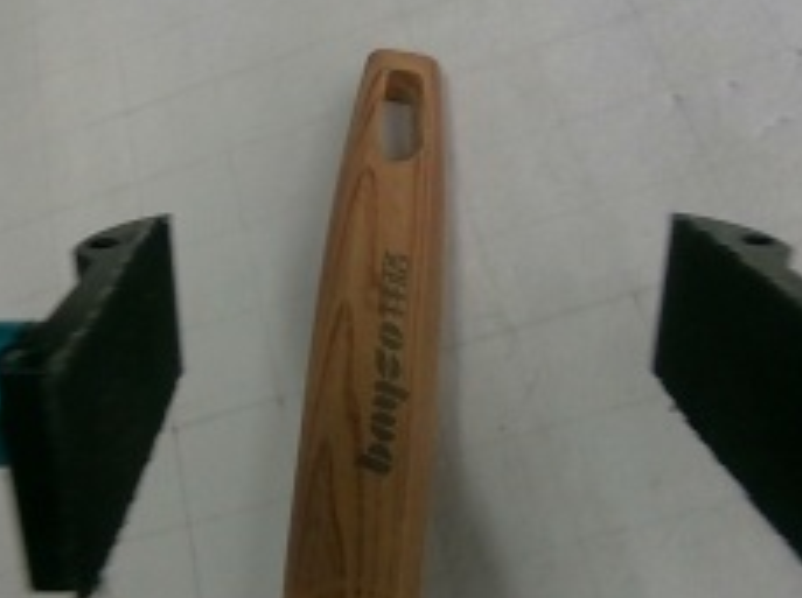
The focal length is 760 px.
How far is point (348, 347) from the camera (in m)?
0.136
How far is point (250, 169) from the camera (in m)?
0.174
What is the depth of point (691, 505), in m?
0.130
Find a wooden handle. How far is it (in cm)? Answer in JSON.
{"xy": [358, 526], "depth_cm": 12.4}
